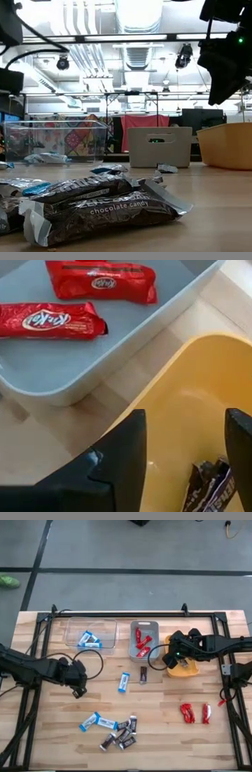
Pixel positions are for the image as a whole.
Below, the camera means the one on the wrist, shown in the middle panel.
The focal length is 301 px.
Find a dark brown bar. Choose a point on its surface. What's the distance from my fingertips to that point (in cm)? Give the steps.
Where the fingertips would meet: pixel (194, 425), depth ≈ 10.9 cm
Dark brown bar: pixel (205, 500), depth ≈ 20.6 cm
Forward = object depth - fingertip depth = 20.6 - 10.9 = 9.7 cm
Right of the fingertips ≈ 1.7 cm
Down from the fingertips ≈ 6.8 cm
Straight-line distance = √(forward² + right² + down²) = √(9.7² + 1.7² + 6.8²) = 12.0 cm
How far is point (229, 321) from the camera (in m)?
0.283
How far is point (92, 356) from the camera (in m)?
0.244
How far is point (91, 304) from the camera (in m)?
0.244
